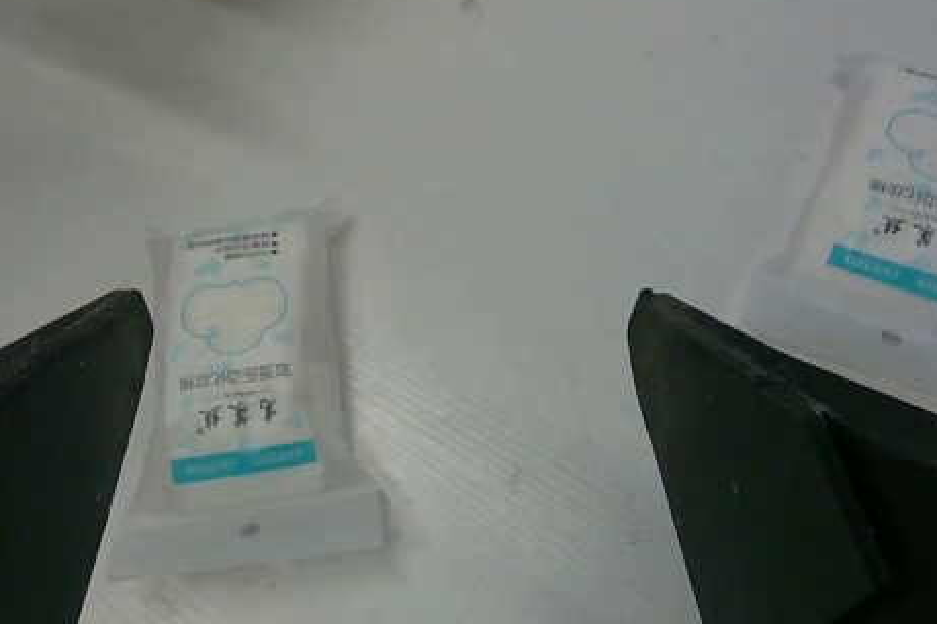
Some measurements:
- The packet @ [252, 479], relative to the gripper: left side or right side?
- left
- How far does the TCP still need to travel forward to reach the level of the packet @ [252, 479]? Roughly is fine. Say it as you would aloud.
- two inches
